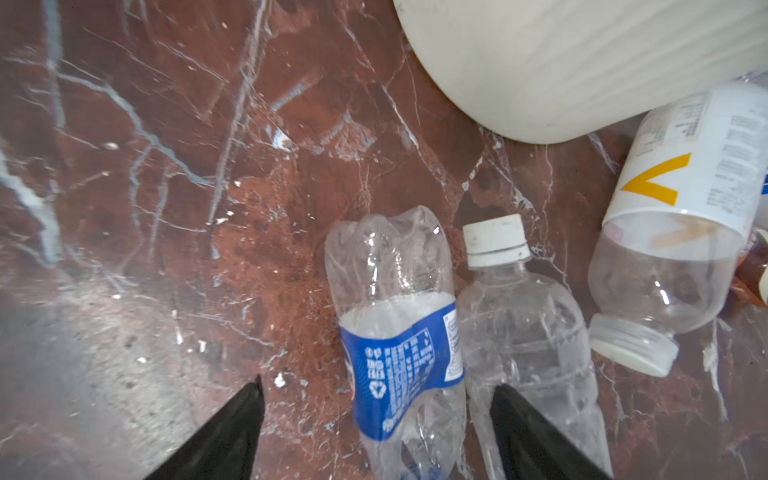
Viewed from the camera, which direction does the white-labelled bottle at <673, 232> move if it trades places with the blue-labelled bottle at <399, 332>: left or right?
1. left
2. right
1.
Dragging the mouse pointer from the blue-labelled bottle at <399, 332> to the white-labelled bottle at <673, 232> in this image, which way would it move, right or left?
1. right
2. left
1.
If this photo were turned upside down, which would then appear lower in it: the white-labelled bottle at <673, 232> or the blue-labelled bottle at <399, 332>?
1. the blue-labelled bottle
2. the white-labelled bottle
2.
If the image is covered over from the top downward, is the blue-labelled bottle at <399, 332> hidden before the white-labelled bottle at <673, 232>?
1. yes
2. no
2.
